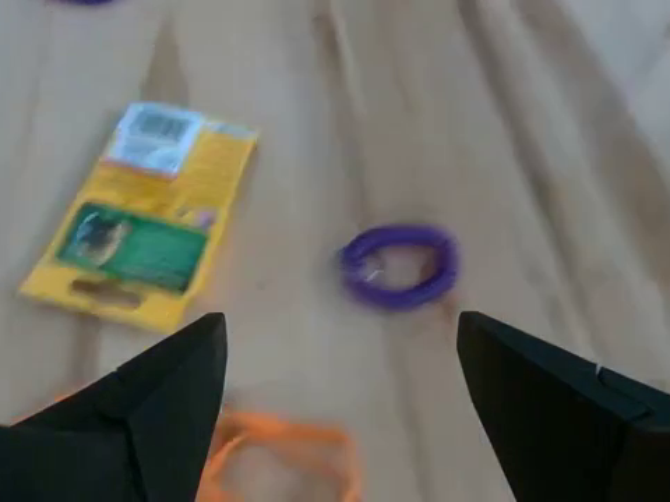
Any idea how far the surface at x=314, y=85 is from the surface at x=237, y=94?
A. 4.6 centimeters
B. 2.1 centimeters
A. 4.6 centimeters
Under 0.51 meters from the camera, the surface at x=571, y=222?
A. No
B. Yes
B. Yes
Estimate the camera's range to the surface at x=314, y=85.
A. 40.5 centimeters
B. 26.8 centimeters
B. 26.8 centimeters
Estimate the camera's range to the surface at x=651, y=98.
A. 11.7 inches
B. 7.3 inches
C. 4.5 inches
A. 11.7 inches
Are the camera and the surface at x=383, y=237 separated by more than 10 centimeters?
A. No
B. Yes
B. Yes
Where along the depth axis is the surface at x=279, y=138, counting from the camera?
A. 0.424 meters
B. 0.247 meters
B. 0.247 meters
